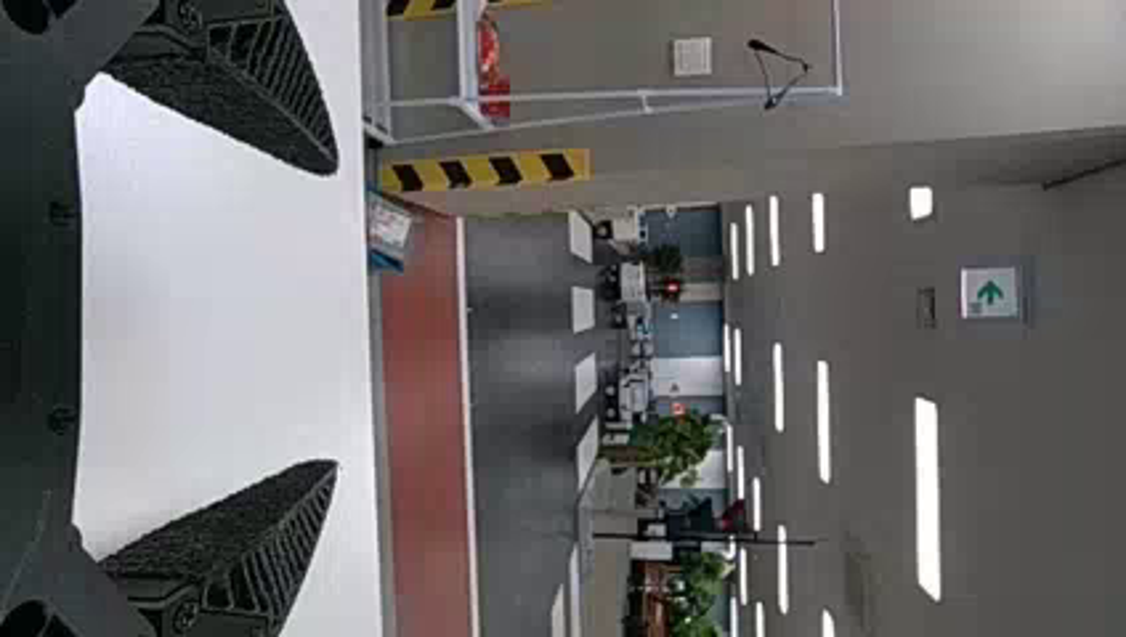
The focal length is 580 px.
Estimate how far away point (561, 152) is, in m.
2.02
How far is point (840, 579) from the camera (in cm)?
550.1
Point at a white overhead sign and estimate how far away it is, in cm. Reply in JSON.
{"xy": [991, 290], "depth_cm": 260.5}
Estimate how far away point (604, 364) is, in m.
9.57
